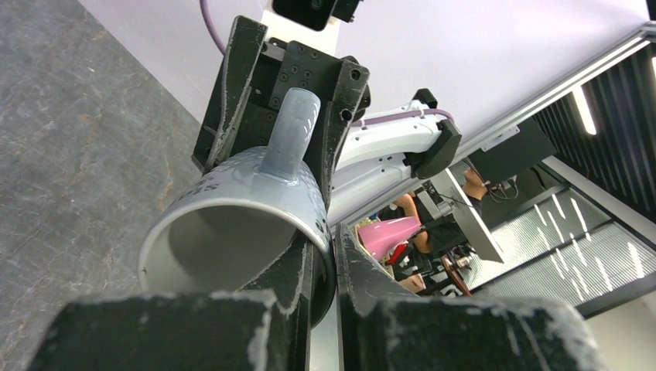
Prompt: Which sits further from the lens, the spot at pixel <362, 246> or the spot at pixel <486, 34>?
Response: From the camera's viewpoint, the farther of the spot at pixel <486, 34> and the spot at pixel <362, 246> is the spot at pixel <362, 246>.

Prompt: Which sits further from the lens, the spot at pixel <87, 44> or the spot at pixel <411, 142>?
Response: From the camera's viewpoint, the farther of the spot at pixel <411, 142> and the spot at pixel <87, 44> is the spot at pixel <87, 44>.

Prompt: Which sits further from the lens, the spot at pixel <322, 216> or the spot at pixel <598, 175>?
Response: From the camera's viewpoint, the farther of the spot at pixel <598, 175> and the spot at pixel <322, 216> is the spot at pixel <598, 175>.

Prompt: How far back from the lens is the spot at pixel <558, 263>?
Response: The range from the camera to the spot at pixel <558, 263> is 3.996 meters.

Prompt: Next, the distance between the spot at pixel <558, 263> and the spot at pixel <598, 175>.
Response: The spot at pixel <598, 175> lies at a distance from the spot at pixel <558, 263> of about 1.195 meters.

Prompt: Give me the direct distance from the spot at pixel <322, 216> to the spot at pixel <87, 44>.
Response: The spot at pixel <322, 216> and the spot at pixel <87, 44> sit about 0.668 meters from each other.

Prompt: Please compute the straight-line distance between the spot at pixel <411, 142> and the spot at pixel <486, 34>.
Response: Going straight from the spot at pixel <411, 142> to the spot at pixel <486, 34> covers 0.437 meters.

